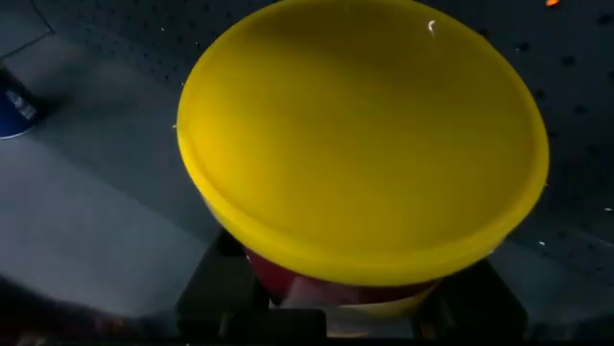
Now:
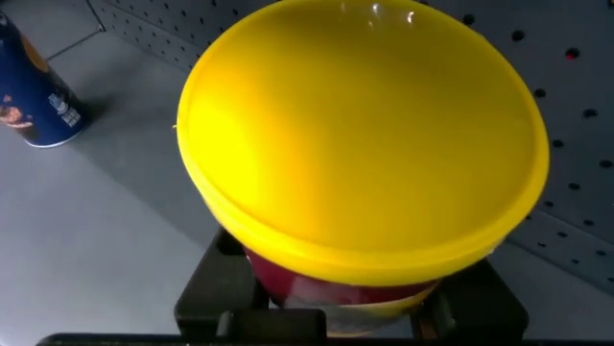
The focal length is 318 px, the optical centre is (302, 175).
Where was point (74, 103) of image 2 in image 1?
[29, 98]
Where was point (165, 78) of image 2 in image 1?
[117, 75]
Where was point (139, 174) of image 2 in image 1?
[97, 158]
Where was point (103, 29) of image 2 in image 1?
[51, 31]
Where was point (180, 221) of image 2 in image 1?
[136, 194]
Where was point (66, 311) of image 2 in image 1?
[37, 271]
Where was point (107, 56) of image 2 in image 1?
[59, 56]
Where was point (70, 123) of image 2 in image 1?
[27, 116]
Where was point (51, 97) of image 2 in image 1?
[8, 92]
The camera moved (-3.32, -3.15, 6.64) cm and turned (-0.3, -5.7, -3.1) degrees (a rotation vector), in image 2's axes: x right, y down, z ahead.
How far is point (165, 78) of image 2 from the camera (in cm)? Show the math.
In image 1: (117, 75)
Lens distortion: small
With the camera's turn undone = (117, 75) rotated by (0.3, 5.7, 3.1) degrees = (162, 70)
Disparity in y = 70 − 78 = -8 px, too small to triangulate
Depth by eye ≈ 40.2 cm
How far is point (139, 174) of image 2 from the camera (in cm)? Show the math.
In image 1: (97, 158)
Lens distortion: small
With the camera's turn undone = (97, 158) rotated by (0.3, 5.7, 3.1) degrees = (140, 148)
Disparity in y = 148 − 174 = -26 px
Pixels from centre = 148 − 175 = -27 px
Depth = (focal length × move down − pixels from centre × move ahead) ÷ disparity = (318 × (-3.15) − (-27) × 6.64) ÷ (-26) = (-1001.7 − (-179.28)) ÷ (-26) = -822.42 ÷ (-26) = 31.6 cm
